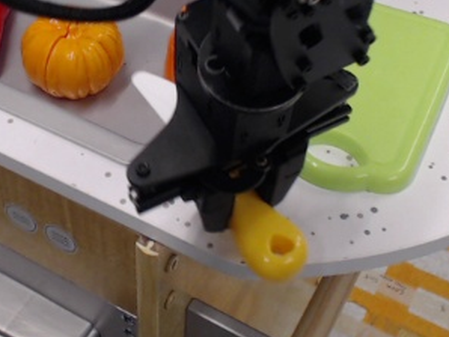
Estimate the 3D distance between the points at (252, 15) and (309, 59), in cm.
2.3
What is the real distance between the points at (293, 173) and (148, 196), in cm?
6.7
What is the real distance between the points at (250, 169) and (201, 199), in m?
0.057
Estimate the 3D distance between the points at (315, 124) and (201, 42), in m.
0.080
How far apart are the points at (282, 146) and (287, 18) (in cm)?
12.1
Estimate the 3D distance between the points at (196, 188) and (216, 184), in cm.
0.9
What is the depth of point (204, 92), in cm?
35.0
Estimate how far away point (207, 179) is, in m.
0.368
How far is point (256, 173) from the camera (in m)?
0.415
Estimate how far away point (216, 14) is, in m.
0.312
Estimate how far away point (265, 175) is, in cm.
40.4
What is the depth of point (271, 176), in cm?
39.8
